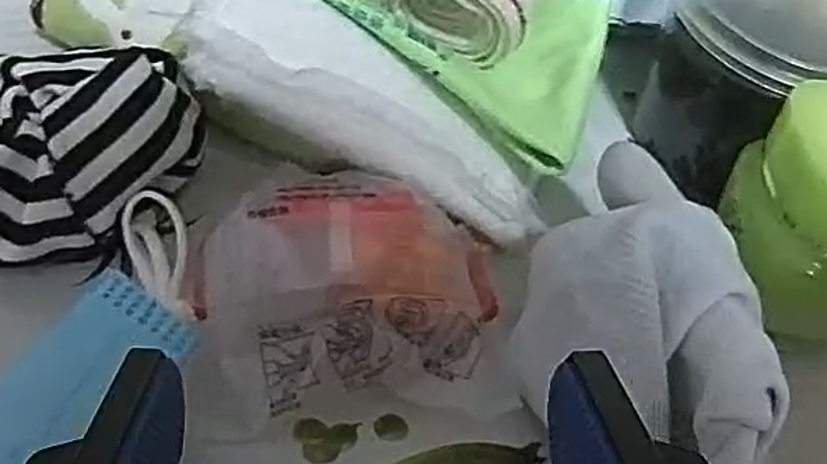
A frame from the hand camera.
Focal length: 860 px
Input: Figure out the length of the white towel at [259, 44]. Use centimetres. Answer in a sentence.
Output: The true length of the white towel at [259, 44], not its pixel size, is 10.4 centimetres.
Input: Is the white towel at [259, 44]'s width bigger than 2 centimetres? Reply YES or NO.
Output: YES.
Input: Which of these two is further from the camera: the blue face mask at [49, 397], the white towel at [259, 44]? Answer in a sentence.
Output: Of the blue face mask at [49, 397] and the white towel at [259, 44], the more distant from the viewpoint is the white towel.
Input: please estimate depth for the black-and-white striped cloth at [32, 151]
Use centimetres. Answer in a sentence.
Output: From the viewpoint of this photo, the black-and-white striped cloth at [32, 151] is 19.7 centimetres away.
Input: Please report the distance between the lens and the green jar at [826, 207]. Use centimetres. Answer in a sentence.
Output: The distance between the lens and the green jar at [826, 207] is 18.4 centimetres.
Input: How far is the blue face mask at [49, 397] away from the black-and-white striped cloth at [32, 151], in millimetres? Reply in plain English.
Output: Straight-line distance, the blue face mask at [49, 397] to the black-and-white striped cloth at [32, 151]: 68 millimetres.
